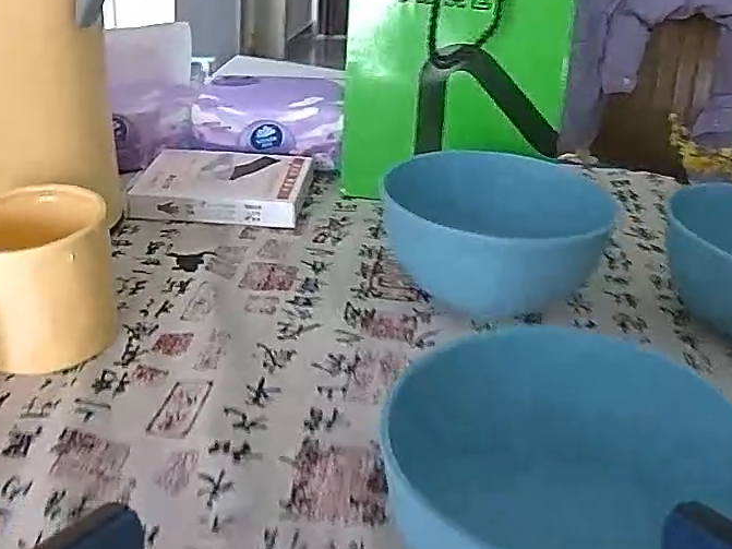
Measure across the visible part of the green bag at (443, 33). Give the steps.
Physical size ~ 17.0 cm
Endpoints: (348, 27), (570, 41)
Size in pixels = sqrt((570 - 348)**2 + (41 - 27)**2) = 222 px
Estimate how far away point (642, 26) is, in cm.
119.2
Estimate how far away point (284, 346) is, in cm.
46.5
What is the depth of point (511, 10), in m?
0.582
